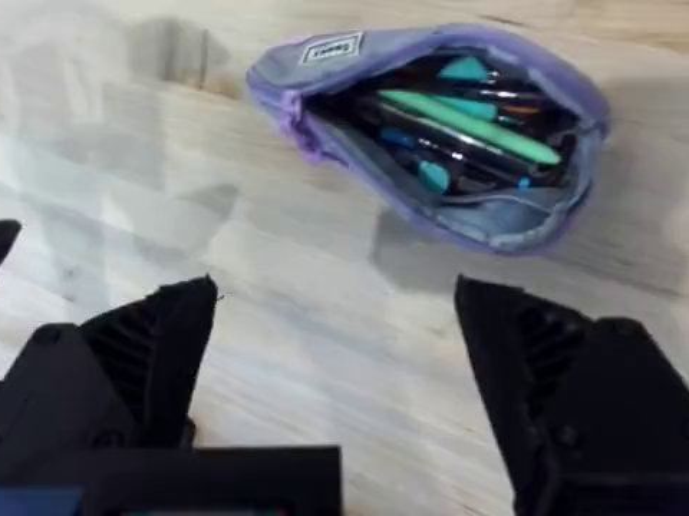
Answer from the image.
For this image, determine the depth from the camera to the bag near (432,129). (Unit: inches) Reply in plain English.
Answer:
The depth is 12.4 inches.
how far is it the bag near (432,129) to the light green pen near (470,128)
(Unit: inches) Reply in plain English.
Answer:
approx 0.9 inches
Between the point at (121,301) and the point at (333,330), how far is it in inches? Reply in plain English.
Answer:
Somewhere around 8.4 inches.
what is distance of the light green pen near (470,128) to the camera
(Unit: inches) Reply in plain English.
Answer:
About 12.1 inches.
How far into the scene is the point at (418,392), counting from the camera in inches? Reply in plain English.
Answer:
I'd say 15.6 inches.
